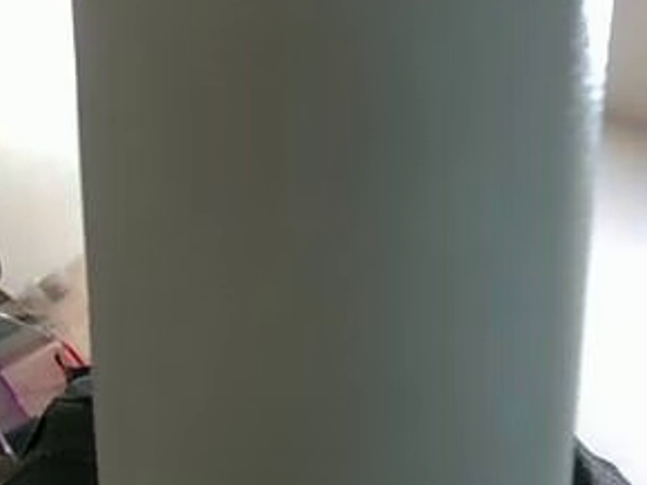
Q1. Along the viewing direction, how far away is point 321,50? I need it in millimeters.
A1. It's roughly 54 millimeters from the lens.

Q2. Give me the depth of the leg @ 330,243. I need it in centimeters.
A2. 5.4 centimeters, roughly.

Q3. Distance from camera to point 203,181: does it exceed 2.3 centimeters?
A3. yep

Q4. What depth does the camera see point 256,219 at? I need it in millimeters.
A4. 55 millimeters from the camera.

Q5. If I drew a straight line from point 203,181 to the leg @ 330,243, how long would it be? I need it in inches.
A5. roughly 0.3 inches

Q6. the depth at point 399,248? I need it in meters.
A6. I'd say 0.054 meters.

